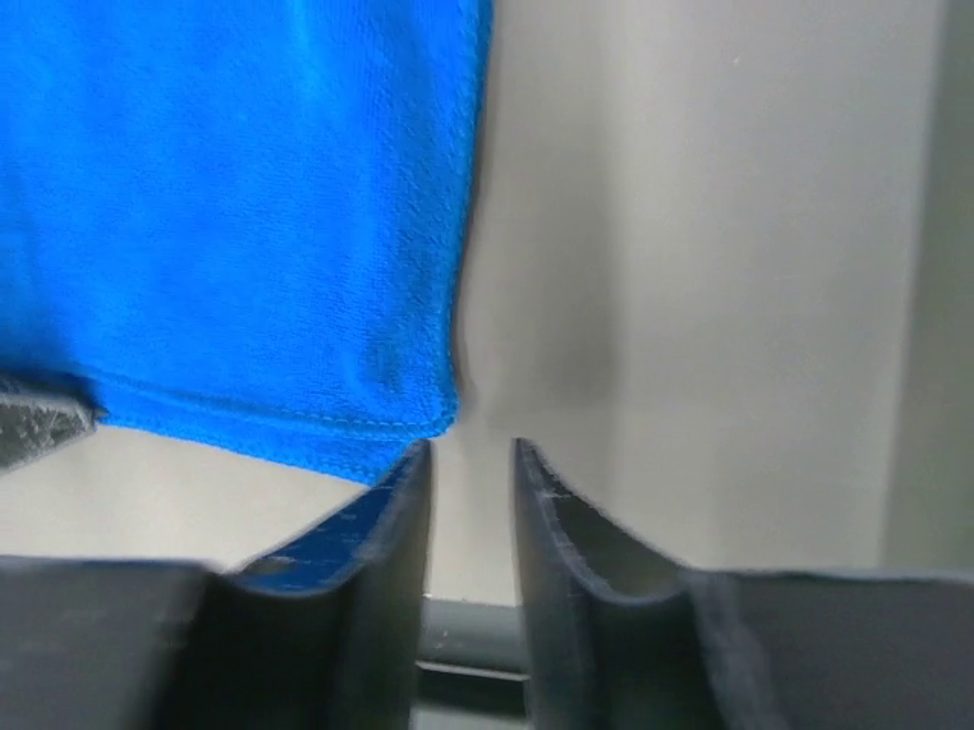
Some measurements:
**quick check: the blue towel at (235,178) left or right of the tool tip**
left

**If the gripper moves 10 centimeters in the direction it points, is it still short of the blue towel, or not? Write 1 for yes and 0 for no.**
0

